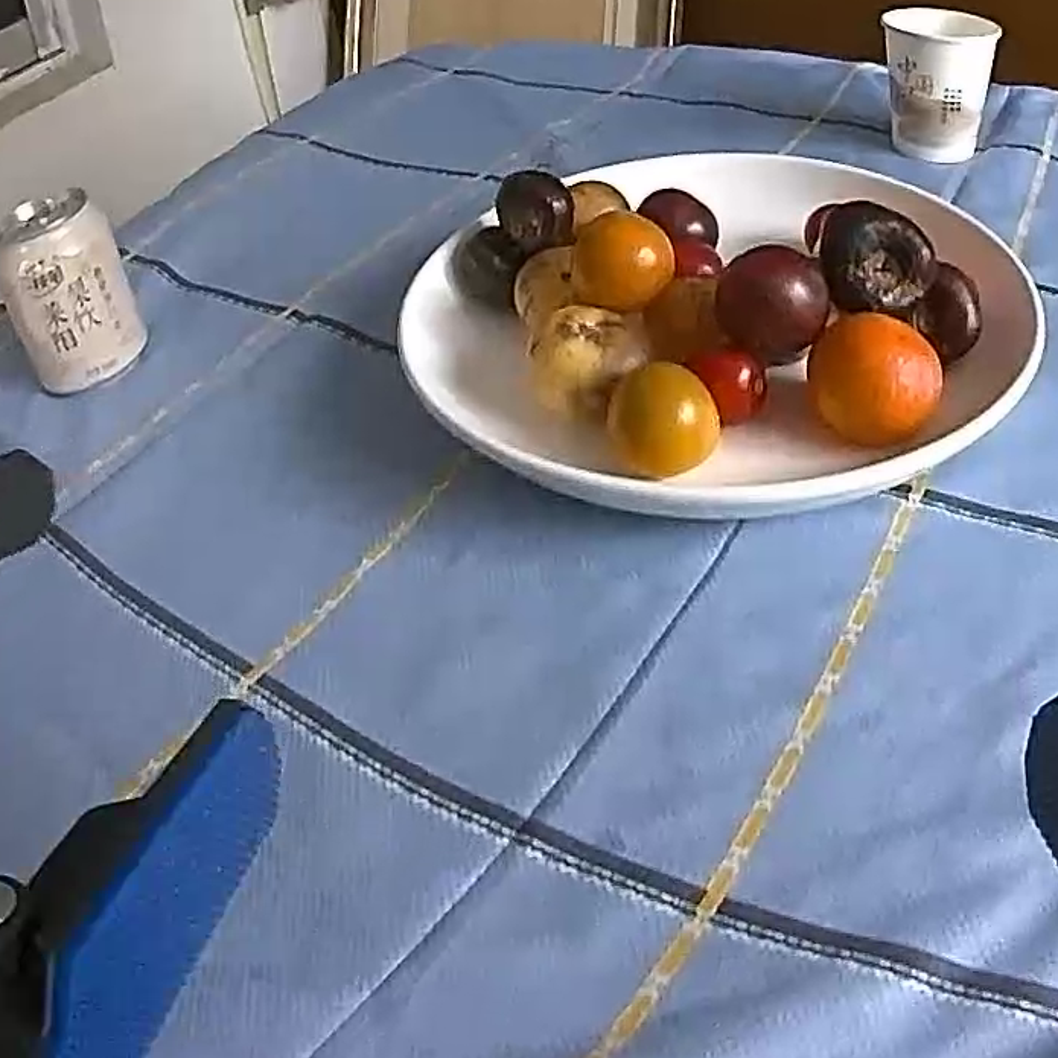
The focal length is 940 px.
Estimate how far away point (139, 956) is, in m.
0.070
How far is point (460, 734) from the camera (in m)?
0.258
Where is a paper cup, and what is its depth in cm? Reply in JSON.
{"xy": [941, 54], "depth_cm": 49.1}
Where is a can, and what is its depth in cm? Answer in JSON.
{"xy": [61, 274], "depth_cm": 36.9}
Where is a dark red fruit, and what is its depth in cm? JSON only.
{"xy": [772, 294], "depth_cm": 31.5}
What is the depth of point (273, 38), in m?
1.497
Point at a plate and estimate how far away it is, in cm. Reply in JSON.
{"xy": [460, 349], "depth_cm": 38.0}
